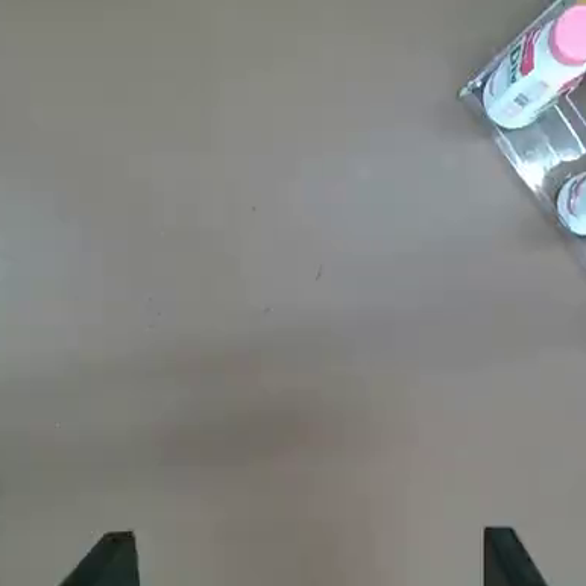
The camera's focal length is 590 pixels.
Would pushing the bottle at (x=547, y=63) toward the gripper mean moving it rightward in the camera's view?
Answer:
no
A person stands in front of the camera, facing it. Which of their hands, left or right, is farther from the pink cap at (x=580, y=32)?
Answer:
right
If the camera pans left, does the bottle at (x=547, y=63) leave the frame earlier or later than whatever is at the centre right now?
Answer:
earlier
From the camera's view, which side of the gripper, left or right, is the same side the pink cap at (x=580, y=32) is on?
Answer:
right
